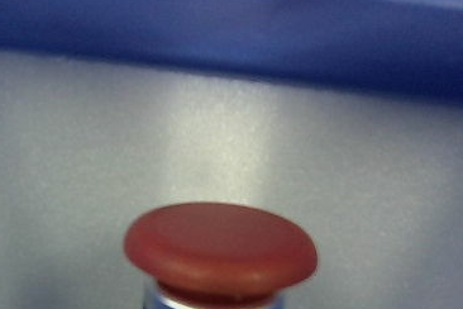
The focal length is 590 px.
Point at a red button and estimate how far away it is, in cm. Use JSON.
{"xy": [209, 252], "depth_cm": 13.1}
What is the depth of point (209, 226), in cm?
14.4
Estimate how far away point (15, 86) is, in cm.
16.4
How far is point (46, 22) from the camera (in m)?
0.150
